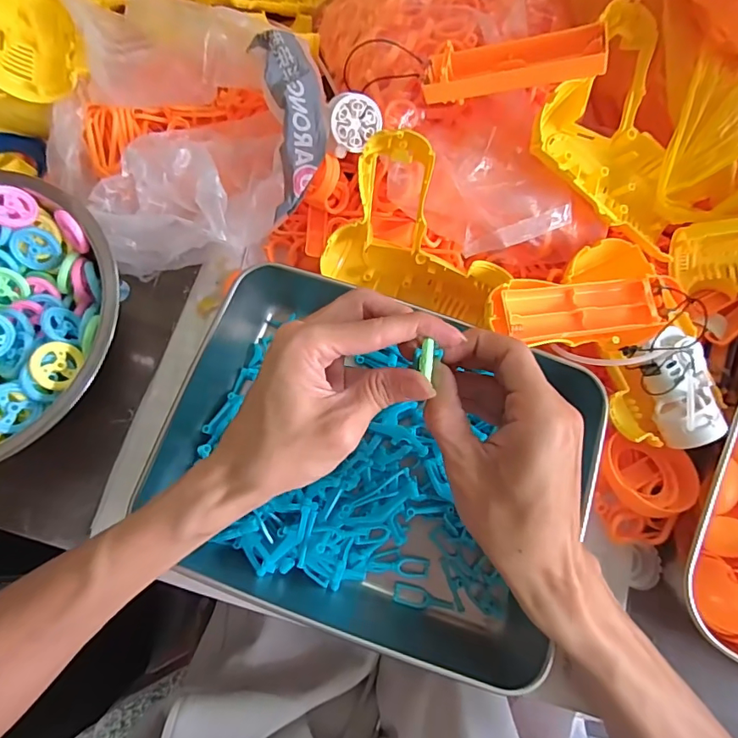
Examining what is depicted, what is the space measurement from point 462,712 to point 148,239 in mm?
422

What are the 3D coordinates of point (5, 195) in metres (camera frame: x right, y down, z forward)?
(-0.234, -0.112, 0.311)

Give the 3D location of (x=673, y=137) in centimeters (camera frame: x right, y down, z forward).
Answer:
(19.6, -14.9, 29.9)

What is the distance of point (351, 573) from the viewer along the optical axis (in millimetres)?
315

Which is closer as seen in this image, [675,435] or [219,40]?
[675,435]

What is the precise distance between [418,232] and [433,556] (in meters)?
0.215

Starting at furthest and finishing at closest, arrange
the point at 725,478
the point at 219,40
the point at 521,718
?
the point at 521,718, the point at 219,40, the point at 725,478

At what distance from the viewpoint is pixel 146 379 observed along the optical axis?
352mm

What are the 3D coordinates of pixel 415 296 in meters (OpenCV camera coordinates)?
(0.035, -0.054, 0.352)

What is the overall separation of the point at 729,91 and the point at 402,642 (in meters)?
0.385

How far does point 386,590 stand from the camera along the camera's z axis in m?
0.319

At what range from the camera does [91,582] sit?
0.759 ft

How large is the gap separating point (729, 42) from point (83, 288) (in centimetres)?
42.4

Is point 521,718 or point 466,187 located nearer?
point 466,187

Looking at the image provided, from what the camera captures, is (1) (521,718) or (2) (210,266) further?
(1) (521,718)

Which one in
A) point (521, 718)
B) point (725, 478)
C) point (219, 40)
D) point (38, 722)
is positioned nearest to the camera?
point (725, 478)

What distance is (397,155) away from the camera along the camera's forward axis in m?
0.282

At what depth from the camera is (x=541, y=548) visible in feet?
0.744

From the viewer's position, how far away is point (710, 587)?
29.5 cm

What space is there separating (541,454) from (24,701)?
29.1cm

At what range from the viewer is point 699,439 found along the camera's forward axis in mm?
284

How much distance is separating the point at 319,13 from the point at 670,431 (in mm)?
421

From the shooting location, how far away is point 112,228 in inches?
12.98
